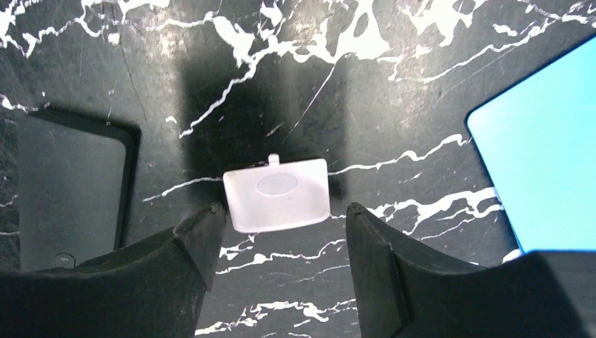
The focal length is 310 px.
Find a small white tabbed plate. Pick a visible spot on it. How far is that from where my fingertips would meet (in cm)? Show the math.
Where the fingertips would meet: pixel (282, 208), depth ≈ 14.9 cm
Small white tabbed plate: pixel (276, 193), depth ≈ 14.5 cm
Ahead = object depth − fingertip depth = 14.5 − 14.9 = -0.4 cm
Right of the fingertips ≈ -0.3 cm
Down from the fingertips ≈ -0.8 cm
Distance = √(ahead² + right² + down²) = √((-0.4)² + (-0.3)² + (-0.8)²) = 0.9 cm
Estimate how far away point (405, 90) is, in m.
0.135
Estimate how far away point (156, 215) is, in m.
0.150
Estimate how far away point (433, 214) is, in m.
0.170
